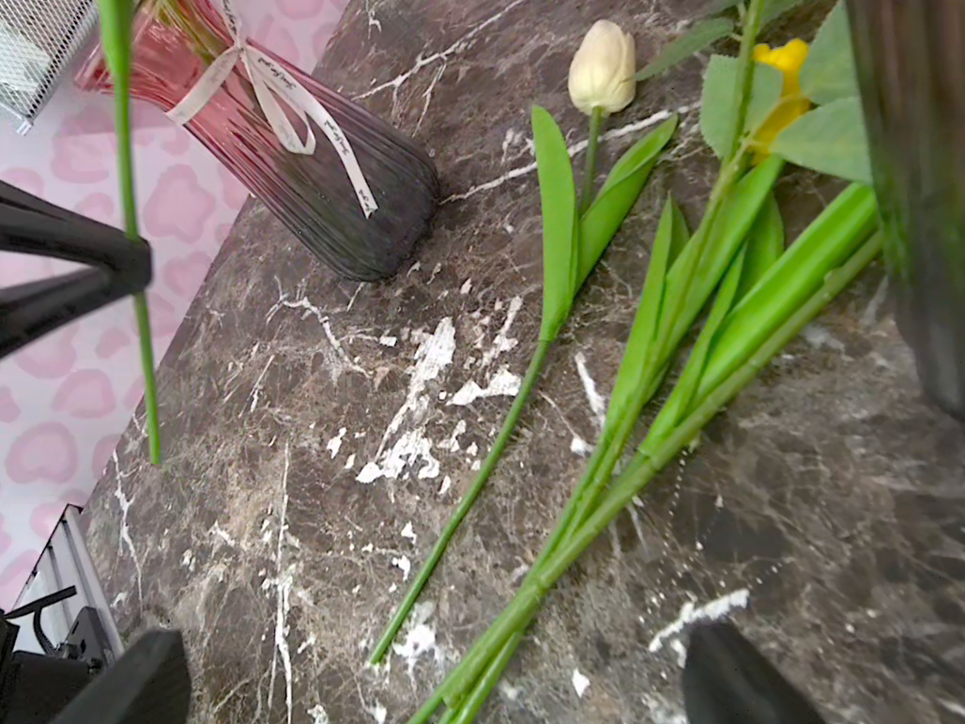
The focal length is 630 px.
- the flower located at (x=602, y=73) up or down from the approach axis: up
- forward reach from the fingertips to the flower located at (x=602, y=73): 29 cm
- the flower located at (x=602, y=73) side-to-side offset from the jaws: 9 cm right
